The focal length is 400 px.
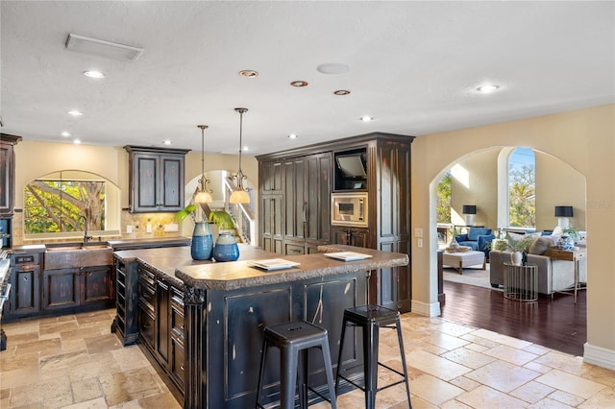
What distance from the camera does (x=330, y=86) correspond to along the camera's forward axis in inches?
120

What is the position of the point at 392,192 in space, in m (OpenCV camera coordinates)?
(1.12, -0.16, 5.31)

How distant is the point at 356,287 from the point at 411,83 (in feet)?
5.37

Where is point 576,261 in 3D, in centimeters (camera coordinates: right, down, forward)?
(434, 92, 653)

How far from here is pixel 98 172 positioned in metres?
6.18

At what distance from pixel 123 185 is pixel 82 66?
162 inches

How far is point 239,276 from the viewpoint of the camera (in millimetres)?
2451

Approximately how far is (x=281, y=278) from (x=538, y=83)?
7.68ft

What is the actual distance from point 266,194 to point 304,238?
4.86 feet

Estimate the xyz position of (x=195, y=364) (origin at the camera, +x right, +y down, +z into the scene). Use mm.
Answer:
(-726, 1038, 2621)

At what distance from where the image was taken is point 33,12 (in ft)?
6.02

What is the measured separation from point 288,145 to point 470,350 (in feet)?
12.4

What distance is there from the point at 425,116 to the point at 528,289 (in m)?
3.72

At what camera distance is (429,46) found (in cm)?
227

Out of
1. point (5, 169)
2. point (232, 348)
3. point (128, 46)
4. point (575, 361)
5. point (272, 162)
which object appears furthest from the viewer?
point (272, 162)

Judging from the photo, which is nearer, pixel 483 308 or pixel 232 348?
pixel 232 348

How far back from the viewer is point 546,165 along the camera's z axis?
10273 millimetres

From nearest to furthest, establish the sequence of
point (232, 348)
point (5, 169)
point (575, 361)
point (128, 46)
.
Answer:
1. point (128, 46)
2. point (232, 348)
3. point (575, 361)
4. point (5, 169)

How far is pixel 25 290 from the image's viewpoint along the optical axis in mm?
5098

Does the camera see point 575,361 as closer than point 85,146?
Yes

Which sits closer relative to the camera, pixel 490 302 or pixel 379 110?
pixel 379 110

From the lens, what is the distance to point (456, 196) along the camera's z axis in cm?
1207

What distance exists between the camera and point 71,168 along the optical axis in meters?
5.98
